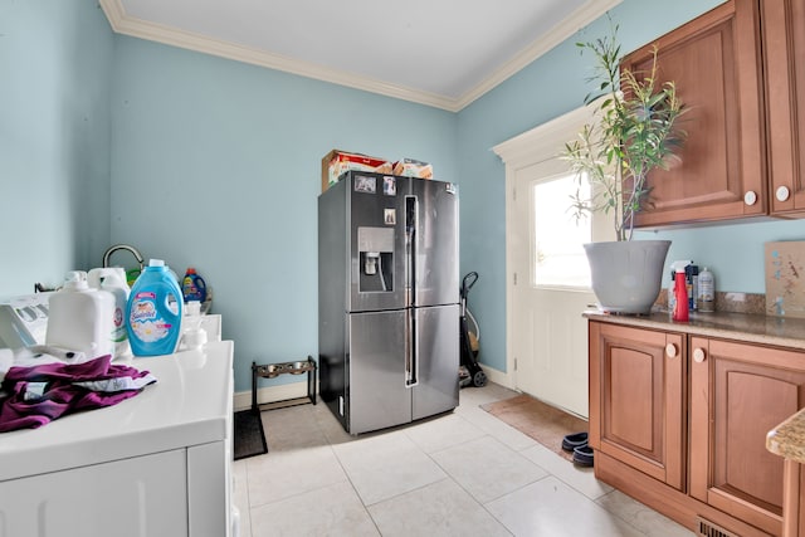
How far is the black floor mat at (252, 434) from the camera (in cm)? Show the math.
Edge pixels: (250, 408), (250, 457)
Physical span ≈ 33.4 cm
Span in pixels = 457 - 408 = 49 px
Focal length ≈ 330 px
Depth = focal length × physical span / span in pixels = 330 × 33.4 / 49 = 224.9 cm
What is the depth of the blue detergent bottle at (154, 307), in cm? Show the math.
Edge pixels: (154, 258), (154, 356)
Physical span ≈ 29.2 cm
Span in pixels = 356 - 258 = 98 px
Depth = focal length × physical span / span in pixels = 330 × 29.2 / 98 = 98.3 cm
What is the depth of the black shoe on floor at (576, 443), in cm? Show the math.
Edge pixels: (561, 445), (588, 439)
Physical span ≈ 17.0 cm
Span in pixels = √((588 - 561)² + (445 - 439)²) = 28 px
Depth = focal length × physical span / span in pixels = 330 × 17.0 / 28 = 200.4 cm
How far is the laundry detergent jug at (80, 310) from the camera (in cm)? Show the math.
Edge pixels: (85, 273), (85, 359)
Physical span ≈ 21.8 cm
Span in pixels = 359 - 273 = 86 px
Depth = focal length × physical span / span in pixels = 330 × 21.8 / 86 = 83.7 cm
